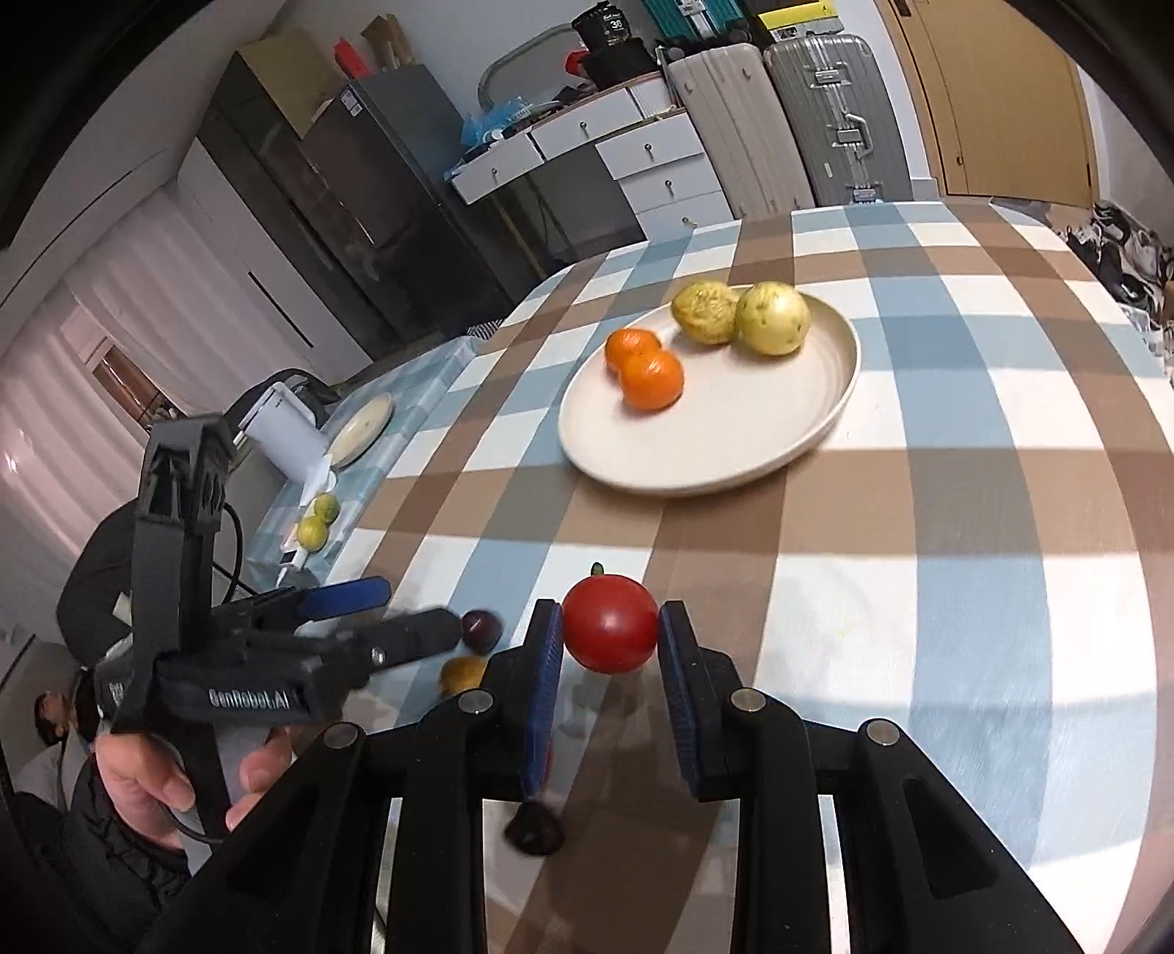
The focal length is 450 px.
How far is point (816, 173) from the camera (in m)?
1.033
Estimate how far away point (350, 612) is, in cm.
22.6
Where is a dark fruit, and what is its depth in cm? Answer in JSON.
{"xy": [478, 624], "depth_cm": 22.7}
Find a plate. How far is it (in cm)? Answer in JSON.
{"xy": [368, 422], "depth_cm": 81.9}
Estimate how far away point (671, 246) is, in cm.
49.4
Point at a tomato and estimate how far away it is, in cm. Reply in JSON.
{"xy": [609, 614], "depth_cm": 12.0}
